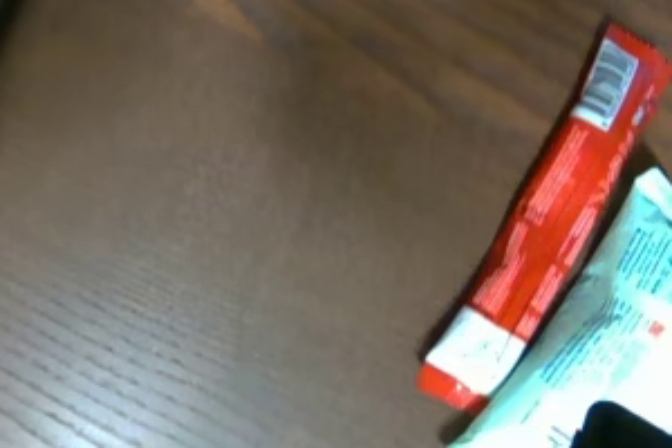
- In the real world, how long is the red snack packet at [540, 240]? A rough figure will do. Tell me briefly.
- Judging from the image, the red snack packet at [540, 240] is about 15 centimeters long.
- Quick check: width of the red snack packet at [540, 240]? A rough figure will do. Tell me briefly.
- The width of the red snack packet at [540, 240] is 3 centimeters.
- Looking at this photo, what's the depth of the red snack packet at [540, 240]? A rough figure will do. Tell me briefly.
- From the lens, the red snack packet at [540, 240] is about 27 centimeters away.
